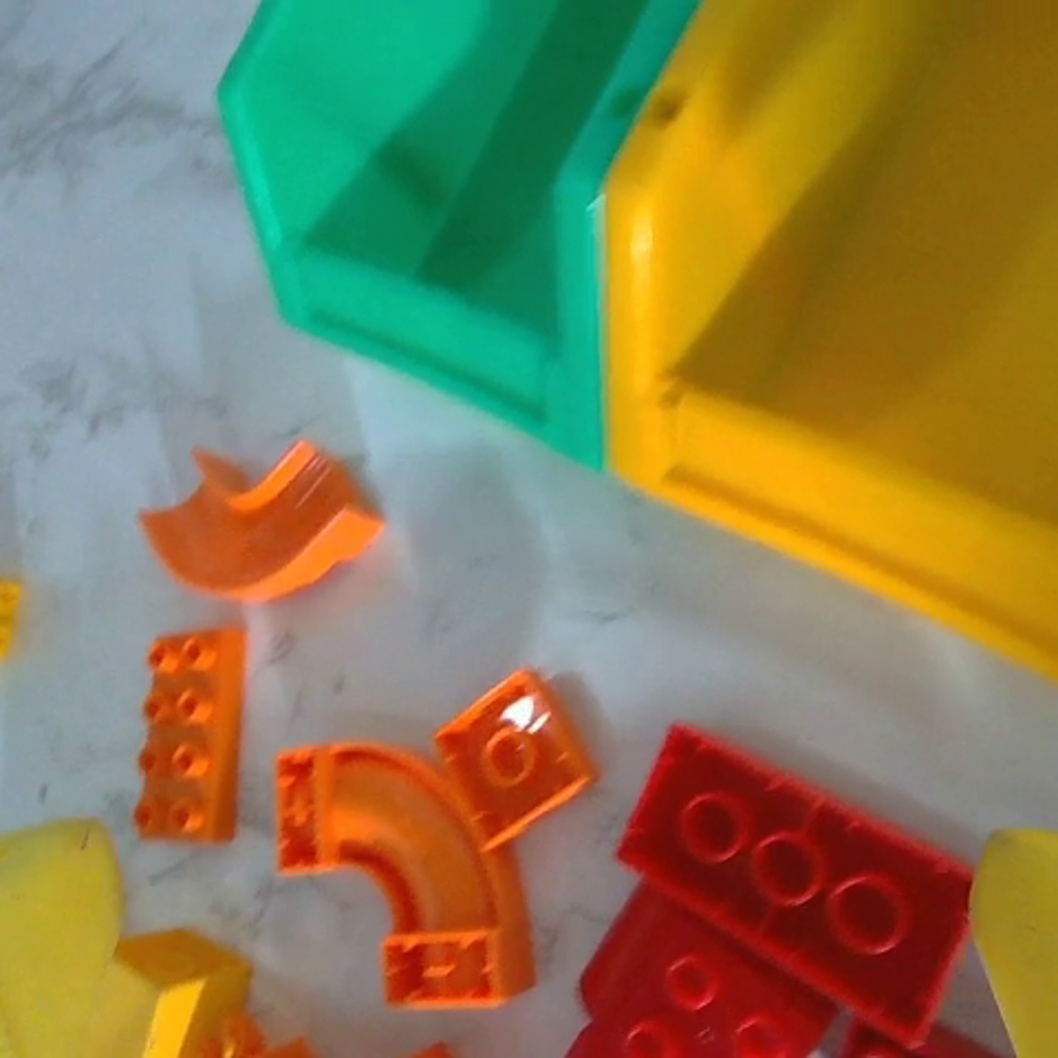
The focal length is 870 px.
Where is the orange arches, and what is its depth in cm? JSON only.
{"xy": [400, 871], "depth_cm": 21.7}
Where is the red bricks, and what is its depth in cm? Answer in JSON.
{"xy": [783, 867], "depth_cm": 16.8}
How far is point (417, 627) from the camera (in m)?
0.24
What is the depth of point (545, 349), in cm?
18.8
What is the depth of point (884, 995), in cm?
15.4
